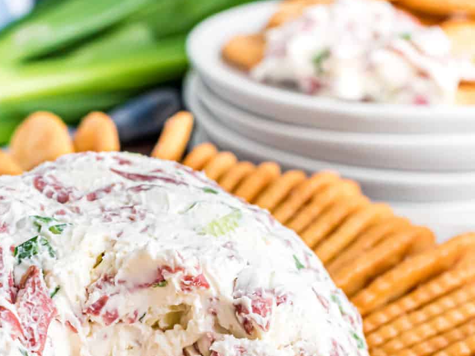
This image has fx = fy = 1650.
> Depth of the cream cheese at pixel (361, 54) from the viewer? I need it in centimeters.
57.0
